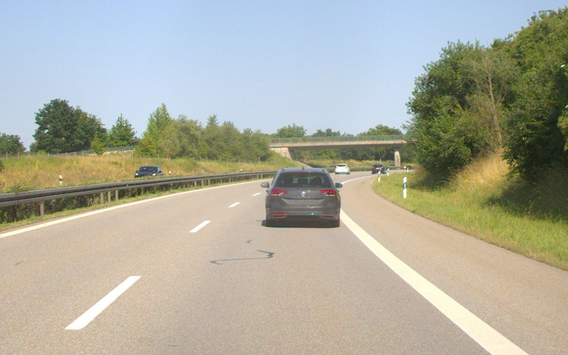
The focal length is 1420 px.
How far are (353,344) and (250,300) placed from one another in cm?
363

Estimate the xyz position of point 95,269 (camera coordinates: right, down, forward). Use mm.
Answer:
(-2560, 1233, 19157)

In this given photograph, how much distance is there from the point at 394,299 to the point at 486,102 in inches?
2079

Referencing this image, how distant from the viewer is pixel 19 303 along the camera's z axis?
14.6 metres

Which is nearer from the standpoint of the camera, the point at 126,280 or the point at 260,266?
the point at 126,280

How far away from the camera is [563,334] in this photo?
499 inches

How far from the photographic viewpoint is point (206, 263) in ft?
67.9

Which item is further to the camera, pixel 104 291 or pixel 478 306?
pixel 104 291

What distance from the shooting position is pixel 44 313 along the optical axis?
13759 mm

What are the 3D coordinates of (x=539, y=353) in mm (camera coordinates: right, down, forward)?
(2059, 1404, 11423)

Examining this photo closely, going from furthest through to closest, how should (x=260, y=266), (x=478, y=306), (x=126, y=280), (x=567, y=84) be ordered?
(x=567, y=84)
(x=260, y=266)
(x=126, y=280)
(x=478, y=306)

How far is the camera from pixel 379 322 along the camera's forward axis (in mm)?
13469

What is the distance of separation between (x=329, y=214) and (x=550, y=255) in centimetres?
890

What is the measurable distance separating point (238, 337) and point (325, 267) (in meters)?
7.87

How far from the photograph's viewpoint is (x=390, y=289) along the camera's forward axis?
17.0 m

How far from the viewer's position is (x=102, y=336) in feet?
39.6

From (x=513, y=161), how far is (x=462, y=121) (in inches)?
759

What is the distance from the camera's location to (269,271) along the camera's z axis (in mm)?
19538

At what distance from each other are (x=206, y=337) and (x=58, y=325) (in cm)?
153

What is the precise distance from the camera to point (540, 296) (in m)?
16.3

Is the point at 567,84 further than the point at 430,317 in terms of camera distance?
Yes

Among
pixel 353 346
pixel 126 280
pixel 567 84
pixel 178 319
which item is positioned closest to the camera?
pixel 353 346

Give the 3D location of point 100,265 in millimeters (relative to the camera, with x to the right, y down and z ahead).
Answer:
(-2607, 1244, 20092)
